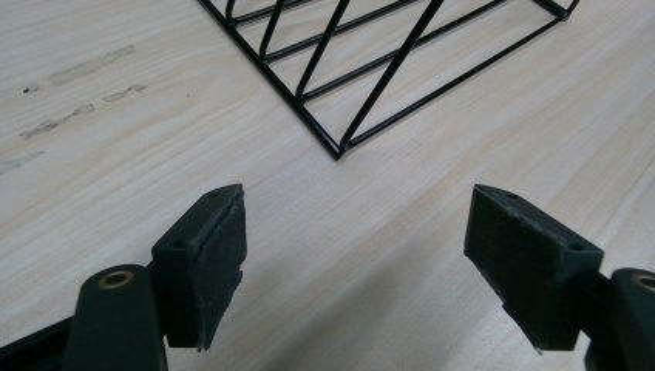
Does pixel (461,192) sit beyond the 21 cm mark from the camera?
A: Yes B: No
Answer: B
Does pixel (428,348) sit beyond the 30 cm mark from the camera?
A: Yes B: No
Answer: B
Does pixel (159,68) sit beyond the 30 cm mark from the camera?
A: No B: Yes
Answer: A
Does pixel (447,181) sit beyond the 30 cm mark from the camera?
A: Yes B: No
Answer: B
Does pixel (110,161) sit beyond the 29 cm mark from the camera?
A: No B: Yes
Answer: A
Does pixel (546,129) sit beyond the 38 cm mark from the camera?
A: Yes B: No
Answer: B
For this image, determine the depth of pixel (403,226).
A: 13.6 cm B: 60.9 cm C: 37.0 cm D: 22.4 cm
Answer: A
